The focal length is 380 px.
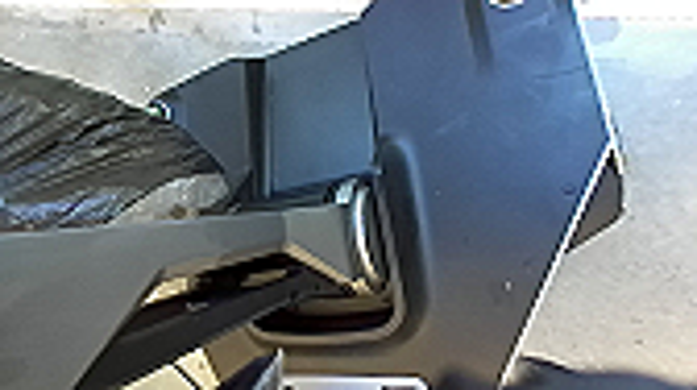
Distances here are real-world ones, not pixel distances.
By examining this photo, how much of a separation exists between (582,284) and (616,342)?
0.313 ft

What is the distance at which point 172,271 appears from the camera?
0.20 meters

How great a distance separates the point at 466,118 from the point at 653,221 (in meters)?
0.39

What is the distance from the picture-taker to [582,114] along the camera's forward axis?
366 millimetres

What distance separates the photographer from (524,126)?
1.272 feet

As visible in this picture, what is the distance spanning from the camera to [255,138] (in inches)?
22.28

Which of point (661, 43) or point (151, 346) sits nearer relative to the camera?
point (151, 346)

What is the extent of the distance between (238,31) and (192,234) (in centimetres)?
82.2

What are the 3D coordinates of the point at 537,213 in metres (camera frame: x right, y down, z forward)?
(0.190, 0.019, 0.373)

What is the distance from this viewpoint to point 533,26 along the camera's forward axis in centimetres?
39.5

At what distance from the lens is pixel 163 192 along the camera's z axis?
0.29 metres

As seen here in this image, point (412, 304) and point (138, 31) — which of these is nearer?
point (412, 304)

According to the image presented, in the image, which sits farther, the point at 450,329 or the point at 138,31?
the point at 138,31

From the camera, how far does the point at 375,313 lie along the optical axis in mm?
414

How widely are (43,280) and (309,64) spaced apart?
1.556ft

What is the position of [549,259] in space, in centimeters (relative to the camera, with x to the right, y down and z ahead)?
(19.7, 6.3, 36.4)

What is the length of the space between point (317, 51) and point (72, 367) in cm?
49.5

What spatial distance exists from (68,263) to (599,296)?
0.69 metres

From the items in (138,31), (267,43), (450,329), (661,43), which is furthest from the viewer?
(138,31)

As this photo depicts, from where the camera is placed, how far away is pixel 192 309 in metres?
0.23

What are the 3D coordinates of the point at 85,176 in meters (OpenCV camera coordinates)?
(-0.173, -0.012, 0.247)

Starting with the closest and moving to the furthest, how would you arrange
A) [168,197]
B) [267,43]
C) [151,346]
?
[151,346] < [168,197] < [267,43]

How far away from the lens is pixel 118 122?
0.908 feet
